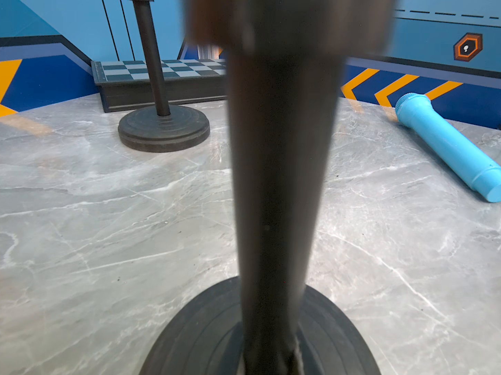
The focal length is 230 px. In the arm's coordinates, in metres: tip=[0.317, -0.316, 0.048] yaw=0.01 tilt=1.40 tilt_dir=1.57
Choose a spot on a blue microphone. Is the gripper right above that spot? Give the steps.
Blue microphone: at (446, 143)
Where the gripper would land: (263, 371)
Offset right in the picture ~ 0.230 m
Offset up in the picture ~ 0.234 m
Picture right, in the arm's axes = (cos(yaw), sin(yaw)) = (cos(0.01), sin(0.01)) = (1.000, 0.010)
Picture up, in the arm's axes = (-sin(yaw), cos(yaw)) = (-0.010, 1.000)
Move = offset right * picture right + offset up * picture up = 0.230 * (1.000, 0.010) + 0.234 * (-0.010, 1.000) = (0.228, 0.236) m
New position = tip + move = (0.317, -0.316) + (0.228, 0.236) = (0.545, -0.080) m
Distance to move = sqrt(0.228**2 + 0.236**2) = 0.328 m
Lined up (within 0.02 m)? 0.328 >= 0.02, so no
